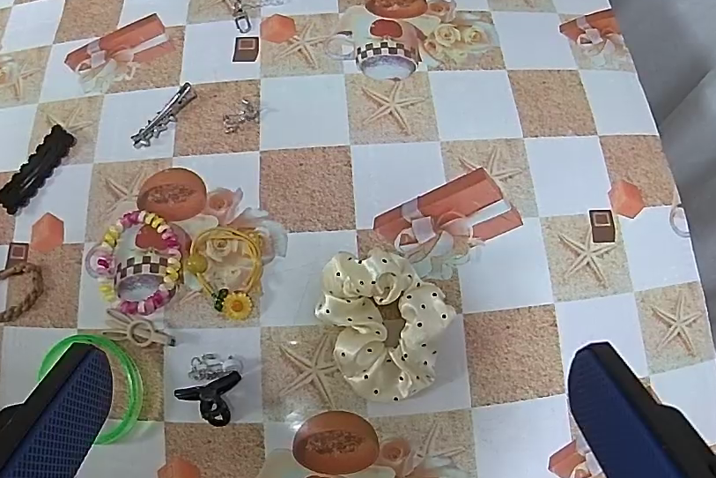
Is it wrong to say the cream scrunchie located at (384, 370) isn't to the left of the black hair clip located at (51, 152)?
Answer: No
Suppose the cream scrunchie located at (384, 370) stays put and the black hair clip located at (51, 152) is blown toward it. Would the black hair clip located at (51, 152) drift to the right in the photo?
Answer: Yes
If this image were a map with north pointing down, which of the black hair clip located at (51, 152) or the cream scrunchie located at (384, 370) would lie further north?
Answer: The cream scrunchie
